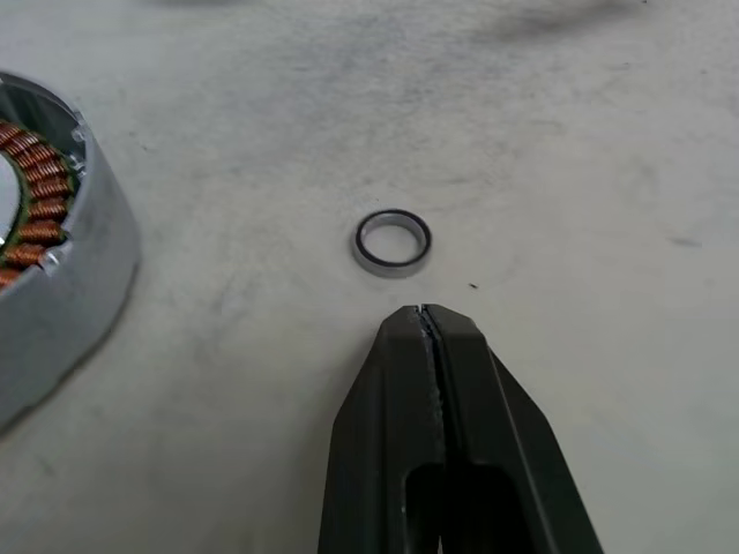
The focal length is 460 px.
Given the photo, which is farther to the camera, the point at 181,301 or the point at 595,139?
the point at 595,139

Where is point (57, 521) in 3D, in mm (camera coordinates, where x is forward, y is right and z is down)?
(74, -52, 40)

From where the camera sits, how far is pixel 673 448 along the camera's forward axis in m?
0.084

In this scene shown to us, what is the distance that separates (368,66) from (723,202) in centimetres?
11.6

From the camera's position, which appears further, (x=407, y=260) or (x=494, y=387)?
(x=407, y=260)

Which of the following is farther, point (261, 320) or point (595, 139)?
point (595, 139)

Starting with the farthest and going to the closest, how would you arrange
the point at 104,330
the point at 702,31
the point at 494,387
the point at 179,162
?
the point at 702,31 → the point at 179,162 → the point at 104,330 → the point at 494,387

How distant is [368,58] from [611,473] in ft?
0.475

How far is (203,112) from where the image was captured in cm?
13.9

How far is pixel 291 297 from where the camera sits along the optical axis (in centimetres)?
10.2

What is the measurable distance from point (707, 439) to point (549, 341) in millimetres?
33

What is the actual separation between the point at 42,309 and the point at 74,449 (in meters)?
0.026

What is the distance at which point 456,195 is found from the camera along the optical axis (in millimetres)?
122

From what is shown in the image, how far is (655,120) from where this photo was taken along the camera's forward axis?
14.5 centimetres

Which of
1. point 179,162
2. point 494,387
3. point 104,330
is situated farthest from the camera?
point 179,162

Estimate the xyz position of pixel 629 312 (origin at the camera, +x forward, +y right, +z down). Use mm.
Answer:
(102, 58, 7)

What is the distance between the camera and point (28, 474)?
78 mm

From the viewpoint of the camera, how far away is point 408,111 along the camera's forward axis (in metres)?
0.143

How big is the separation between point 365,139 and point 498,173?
0.040 metres

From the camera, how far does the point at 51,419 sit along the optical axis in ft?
0.277

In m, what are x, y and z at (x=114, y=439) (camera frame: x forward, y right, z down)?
(0.082, -0.047, 0.029)

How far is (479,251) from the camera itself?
0.365 feet
